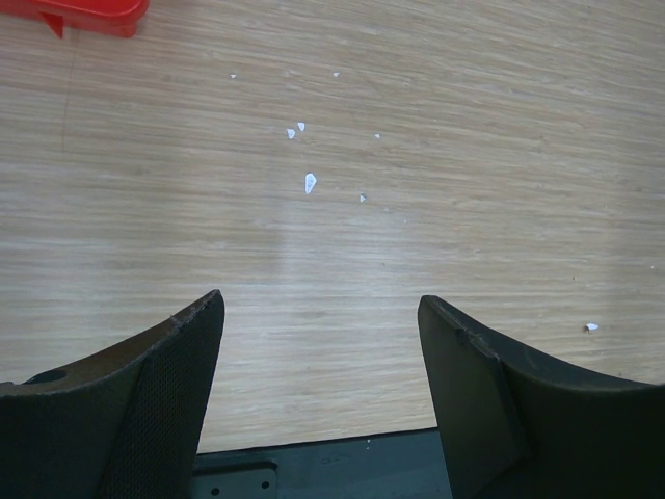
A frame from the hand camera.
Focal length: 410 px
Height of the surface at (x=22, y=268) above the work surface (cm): 0.0
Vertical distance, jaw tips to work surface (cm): 18.4
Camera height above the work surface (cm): 32.5
